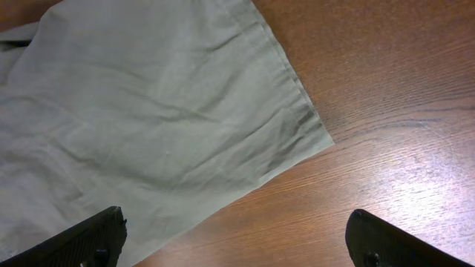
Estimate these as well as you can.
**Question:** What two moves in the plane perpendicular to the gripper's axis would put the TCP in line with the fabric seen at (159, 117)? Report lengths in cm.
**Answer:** left 9.1 centimeters; down 3.1 centimeters

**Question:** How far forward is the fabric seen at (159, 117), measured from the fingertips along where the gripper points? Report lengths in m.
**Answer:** 0.194 meters

